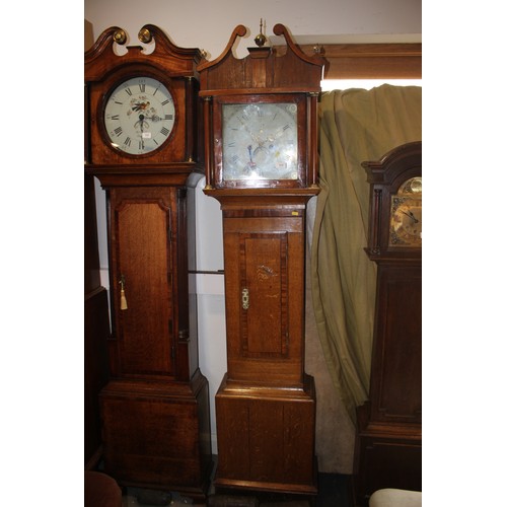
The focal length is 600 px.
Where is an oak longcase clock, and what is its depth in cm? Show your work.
Location: (149, 260)
Edges: (141, 28), (161, 487)
Span in the image = √((161 - 141)² + (487 - 28)²) = 459 px
Actual span ≈ 213.5 cm
Distance = focal length × actual span / span in the image = 600 × 213.5 / 459 = 279.1 cm
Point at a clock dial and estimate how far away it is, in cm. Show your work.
Location: (260, 141)
Edges: (258, 103), (262, 178)
Span in the image = √((262 - 258)² + (178 - 103)²) = 75 px
Actual span ≈ 32.5 cm
Distance = focal length × actual span / span in the image = 600 × 32.5 / 75 = 260.0 cm
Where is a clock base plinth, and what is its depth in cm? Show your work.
Location: (158, 434)
Edges: (117, 380), (205, 497)
Span in the image = √((205 - 117)² + (497 - 380)²) = 146 px
Actual span ≈ 70.0 cm
Distance = focal length × actual span / span in the image = 600 × 70.0 / 146 = 287.7 cm
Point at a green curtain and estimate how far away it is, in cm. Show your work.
Location: (347, 222)
Edges: (353, 420), (365, 91)
Span in the image = √((365 - 353)² + (420 - 91)²) = 329 px
Actual span ≈ 164.7 cm
Distance = focal length × actual span / span in the image = 600 × 164.7 / 329 = 300.4 cm
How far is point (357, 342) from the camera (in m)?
3.071
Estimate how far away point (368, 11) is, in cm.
290.4
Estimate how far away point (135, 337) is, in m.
2.866
